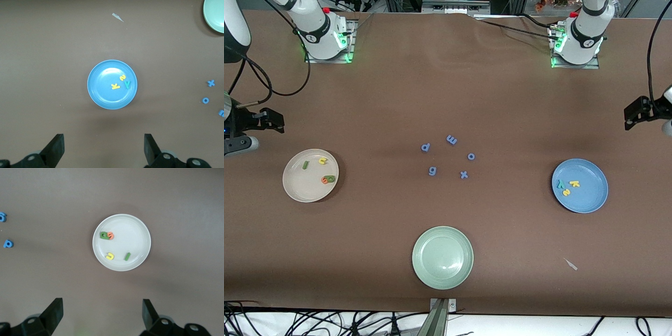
need the TCP aimed at the plate at (112, 84), camera frame up or down?
Answer: Up.
Estimate how much forward motion is left before the fingertips come level with the plate at (112, 84). A rough figure will do.
Answer: 39 centimeters.
